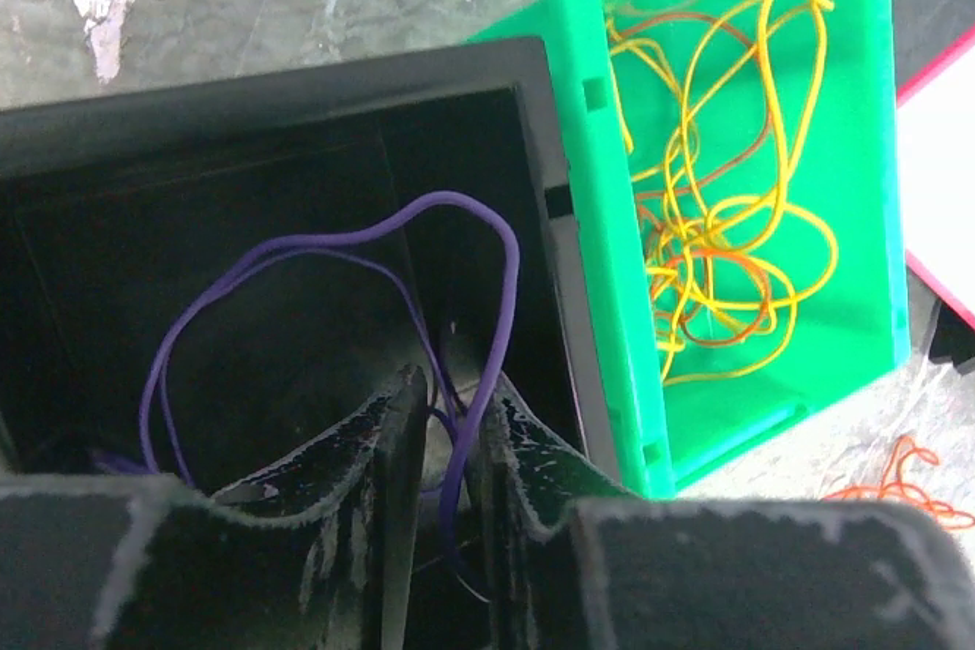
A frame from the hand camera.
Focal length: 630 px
Looking at the image, how far left or right of the fingertips is the black bin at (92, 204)? (Unit: m) A rough figure will do. -> 0.09 meters to the left
Still short of the black bin after the jaws advance 0.02 meters straight ahead? (Y/N) -> Y
